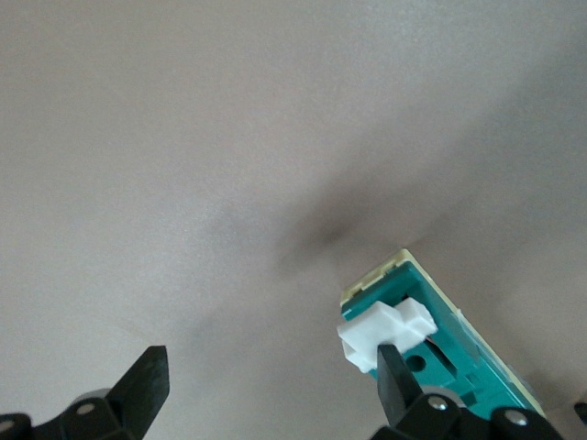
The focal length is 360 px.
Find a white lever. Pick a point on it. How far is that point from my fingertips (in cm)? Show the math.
Where the fingertips would meet: at (272, 350), depth ≈ 16.4 cm
White lever: at (381, 335), depth ≈ 15.0 cm
Ahead = object depth - fingertip depth = 15.0 - 16.4 = -1.4 cm
Right of the fingertips ≈ 4.7 cm
Down from the fingertips ≈ -1.1 cm
Distance = √(ahead² + right² + down²) = √((-1.4)² + 4.7² + (-1.1)²) = 5.0 cm
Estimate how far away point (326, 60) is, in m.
0.170
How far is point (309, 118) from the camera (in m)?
0.179
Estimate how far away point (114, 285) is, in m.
0.233
